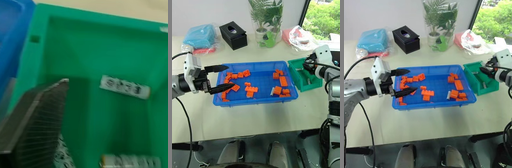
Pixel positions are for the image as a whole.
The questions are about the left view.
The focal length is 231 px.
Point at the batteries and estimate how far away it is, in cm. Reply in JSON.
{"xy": [125, 87], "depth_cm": 22.6}
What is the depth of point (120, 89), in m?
0.225
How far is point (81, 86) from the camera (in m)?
0.222
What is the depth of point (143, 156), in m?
0.196
